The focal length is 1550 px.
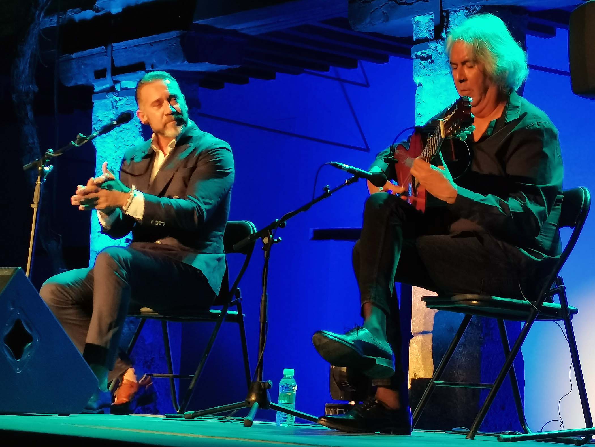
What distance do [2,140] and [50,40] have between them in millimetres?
2179

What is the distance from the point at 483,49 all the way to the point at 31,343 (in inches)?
69.3

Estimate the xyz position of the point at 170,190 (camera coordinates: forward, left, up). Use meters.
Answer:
(6.42, 0.53, 0.14)

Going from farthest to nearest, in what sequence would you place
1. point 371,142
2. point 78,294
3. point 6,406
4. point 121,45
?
1. point 371,142
2. point 121,45
3. point 78,294
4. point 6,406

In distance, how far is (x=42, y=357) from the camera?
429cm

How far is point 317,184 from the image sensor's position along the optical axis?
13.9 meters

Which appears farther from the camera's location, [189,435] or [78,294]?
[78,294]

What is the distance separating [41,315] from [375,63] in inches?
380

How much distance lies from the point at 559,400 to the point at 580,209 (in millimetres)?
5042

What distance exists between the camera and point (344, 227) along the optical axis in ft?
46.2

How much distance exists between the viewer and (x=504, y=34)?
515 centimetres

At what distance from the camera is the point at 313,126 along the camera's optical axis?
14.3 meters

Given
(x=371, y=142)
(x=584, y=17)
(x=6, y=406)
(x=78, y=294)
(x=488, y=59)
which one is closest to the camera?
(x=584, y=17)

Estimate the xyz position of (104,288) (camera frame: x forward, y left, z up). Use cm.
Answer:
(553, 69, -23)

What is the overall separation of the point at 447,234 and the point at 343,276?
9105mm

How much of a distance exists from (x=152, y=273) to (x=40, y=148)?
8.32 meters

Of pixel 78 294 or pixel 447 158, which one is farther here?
pixel 78 294

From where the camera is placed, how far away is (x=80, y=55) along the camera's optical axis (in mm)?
11266

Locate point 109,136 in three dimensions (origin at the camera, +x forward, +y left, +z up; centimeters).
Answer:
(1067, 129, 60)

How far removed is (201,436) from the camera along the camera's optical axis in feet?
11.3

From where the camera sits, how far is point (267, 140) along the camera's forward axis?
14.2 metres

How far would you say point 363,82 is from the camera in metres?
14.0

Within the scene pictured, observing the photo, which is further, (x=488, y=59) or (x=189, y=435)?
(x=488, y=59)
